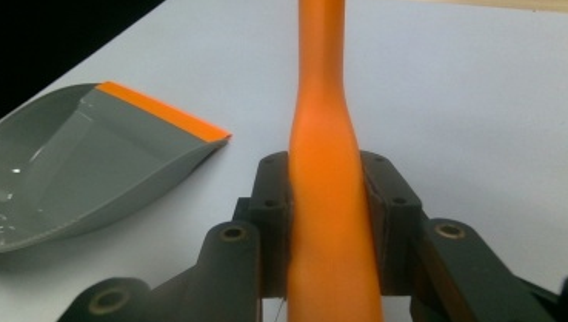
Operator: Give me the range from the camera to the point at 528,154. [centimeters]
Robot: 16.2
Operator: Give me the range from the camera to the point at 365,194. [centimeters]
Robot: 8.9
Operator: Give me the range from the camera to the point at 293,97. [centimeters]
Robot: 24.0
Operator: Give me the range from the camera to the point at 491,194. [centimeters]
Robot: 15.5
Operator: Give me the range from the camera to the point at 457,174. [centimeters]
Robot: 16.6
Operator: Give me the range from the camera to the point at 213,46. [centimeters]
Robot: 32.2
